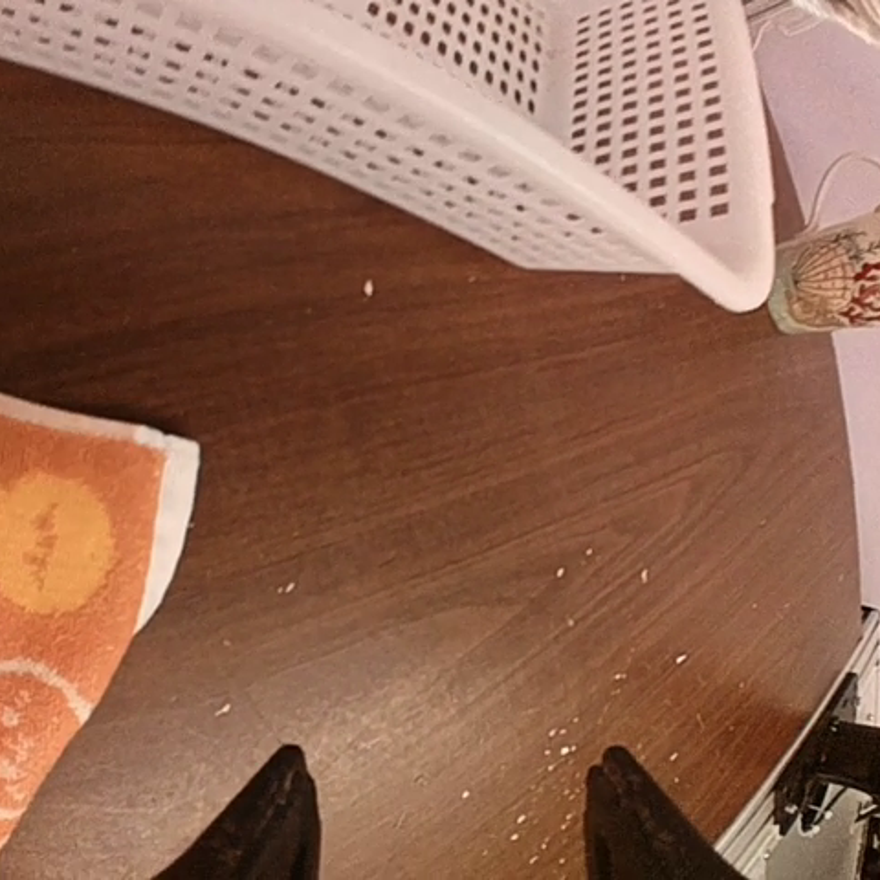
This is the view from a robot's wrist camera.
1. whats the distance gripper tips -> the patterned mug
A) 435 millimeters B) 948 millimeters
A)
2. Would you say the orange towel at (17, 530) is less than 300 millimeters from the gripper's fingertips?
A) No B) Yes
B)
